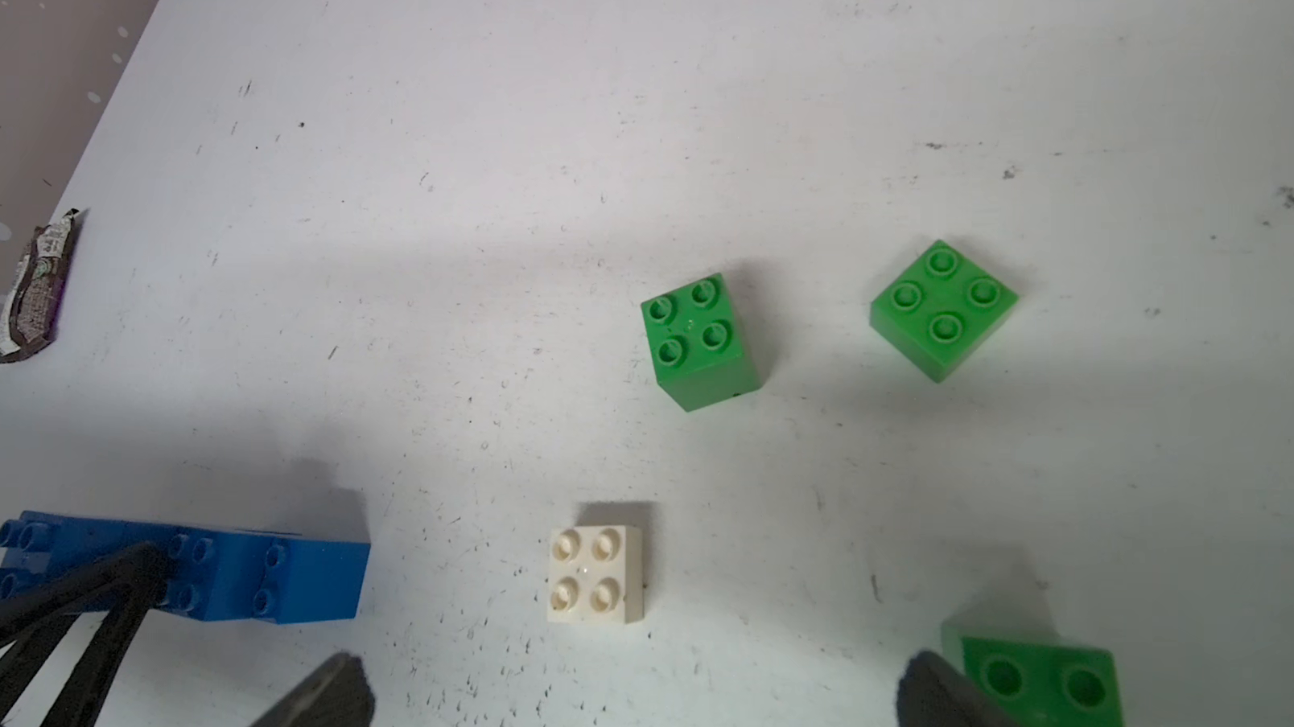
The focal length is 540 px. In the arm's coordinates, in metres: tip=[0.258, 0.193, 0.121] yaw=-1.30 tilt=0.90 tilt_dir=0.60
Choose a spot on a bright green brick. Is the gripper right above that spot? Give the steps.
Bright green brick: pixel (1053, 716)
Where the gripper would land: (757, 642)
Offset right in the image ≈ 0.075 m
Offset up in the image ≈ -0.010 m
Image right, in the arm's axes = (cos(yaw), sin(yaw)) = (cos(-1.30), sin(-1.30)) = (0.267, -0.964)
Image up, in the arm's axes = (-sin(yaw), cos(yaw)) = (0.964, 0.267)
Move = offset right × image right + offset up × image up = 0.075 × (0.267, -0.964) + (-0.010) × (0.964, 0.267) = (0.010, -0.075) m
Target = tip + move = (0.258, 0.193) + (0.010, -0.075) = (0.268, 0.118) m
Distance to move = √(0.010² + (-0.075)²) = 0.076 m
Lined up (within 0.02 m)? 0.076 ≥ 0.02, so no
